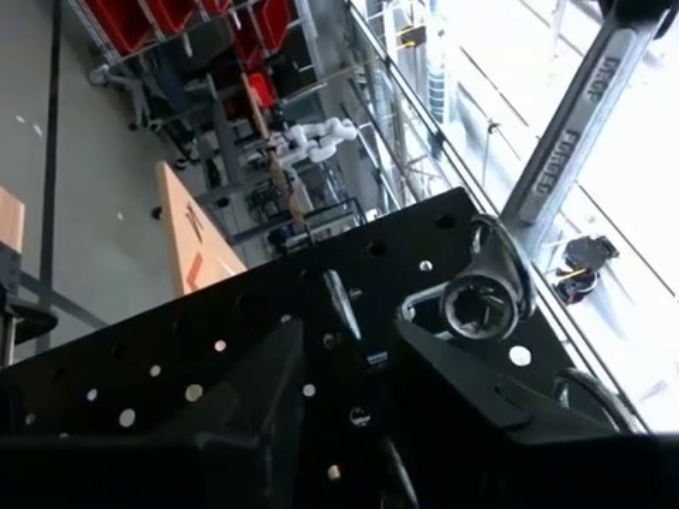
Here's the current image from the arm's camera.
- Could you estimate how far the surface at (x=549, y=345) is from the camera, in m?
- Depth: 0.147 m.
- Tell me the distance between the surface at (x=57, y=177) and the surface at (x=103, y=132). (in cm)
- Best guess: 86.4 cm.
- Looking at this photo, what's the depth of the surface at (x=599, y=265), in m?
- Around 3.753 m.
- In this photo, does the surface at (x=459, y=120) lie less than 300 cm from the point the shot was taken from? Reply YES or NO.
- NO
